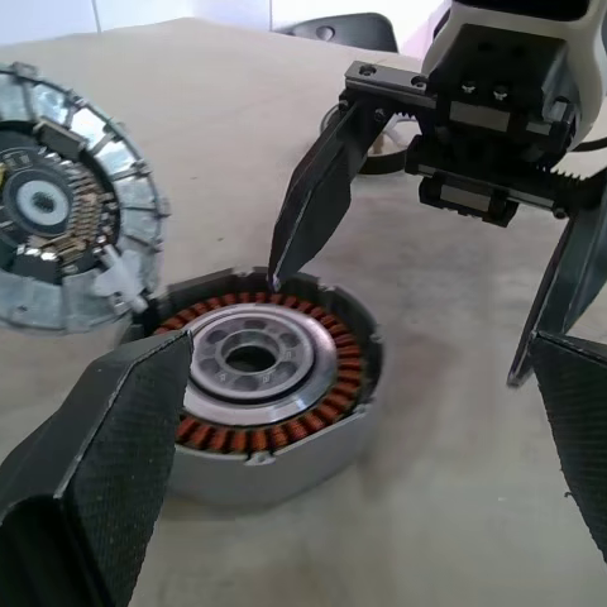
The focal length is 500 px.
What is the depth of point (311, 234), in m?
0.162
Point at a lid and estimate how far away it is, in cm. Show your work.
Pixel: (39, 209)
Edges: (39, 76), (39, 330)
Span in pixels = 330 - 76 = 254 px
Physical span ≈ 7.1 cm
Depth = focal length * physical span / span in pixels = 500 * 7.1 / 254 = 14.0 cm
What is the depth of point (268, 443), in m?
0.141
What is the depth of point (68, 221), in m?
0.148
